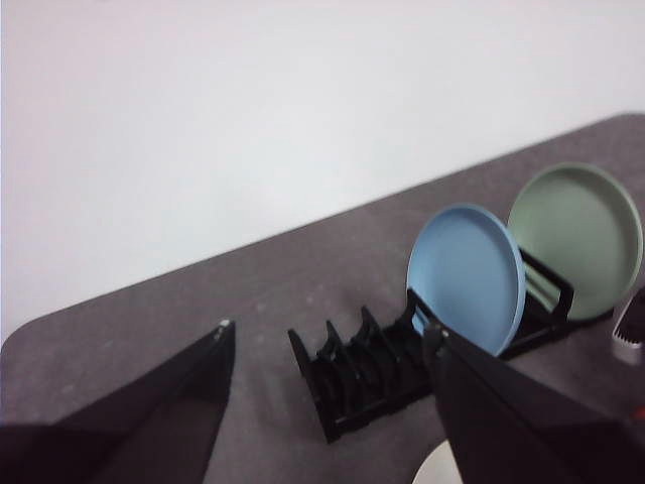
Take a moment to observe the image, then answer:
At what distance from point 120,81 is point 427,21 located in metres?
0.528

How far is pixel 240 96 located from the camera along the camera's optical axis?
30.47 inches

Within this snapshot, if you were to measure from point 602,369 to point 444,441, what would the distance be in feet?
0.694

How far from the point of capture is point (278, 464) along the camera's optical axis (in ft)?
1.731

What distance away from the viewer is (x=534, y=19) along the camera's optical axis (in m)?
0.887

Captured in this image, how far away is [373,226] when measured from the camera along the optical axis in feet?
2.919

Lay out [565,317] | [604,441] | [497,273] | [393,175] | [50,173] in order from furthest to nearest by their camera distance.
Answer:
[393,175], [50,173], [565,317], [497,273], [604,441]

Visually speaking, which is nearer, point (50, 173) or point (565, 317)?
point (565, 317)

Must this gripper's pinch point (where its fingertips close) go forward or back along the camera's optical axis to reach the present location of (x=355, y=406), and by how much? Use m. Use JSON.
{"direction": "forward", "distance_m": 0.409}

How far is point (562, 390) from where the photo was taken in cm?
53.6

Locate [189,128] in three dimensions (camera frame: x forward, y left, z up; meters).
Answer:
(0.772, 0.236, 0.192)

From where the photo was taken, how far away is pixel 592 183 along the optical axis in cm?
58.2

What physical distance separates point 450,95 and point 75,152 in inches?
26.93

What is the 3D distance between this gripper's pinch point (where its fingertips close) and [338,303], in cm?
60.1

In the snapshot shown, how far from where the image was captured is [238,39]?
73.3cm

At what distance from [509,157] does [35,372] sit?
3.214 ft

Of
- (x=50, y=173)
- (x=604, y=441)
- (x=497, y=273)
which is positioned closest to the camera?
(x=604, y=441)

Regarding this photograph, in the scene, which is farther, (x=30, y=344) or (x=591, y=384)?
(x=30, y=344)

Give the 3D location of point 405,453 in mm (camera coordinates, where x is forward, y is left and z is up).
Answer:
(511, -84, -234)

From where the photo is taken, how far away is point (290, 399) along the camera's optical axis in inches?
23.49

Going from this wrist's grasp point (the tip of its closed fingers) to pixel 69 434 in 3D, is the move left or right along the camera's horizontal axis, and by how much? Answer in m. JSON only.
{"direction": "left", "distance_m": 0.036}

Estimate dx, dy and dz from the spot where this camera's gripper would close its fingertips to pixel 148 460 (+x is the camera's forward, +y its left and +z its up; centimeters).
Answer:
(-5.1, 3.2, -1.2)

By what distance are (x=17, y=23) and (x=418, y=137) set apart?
69.0cm

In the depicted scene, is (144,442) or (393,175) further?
(393,175)

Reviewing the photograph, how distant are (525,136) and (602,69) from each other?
215 mm

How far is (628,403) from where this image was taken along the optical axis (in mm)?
506

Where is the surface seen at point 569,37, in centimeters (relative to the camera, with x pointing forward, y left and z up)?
(93.4, -48.7, 41.7)
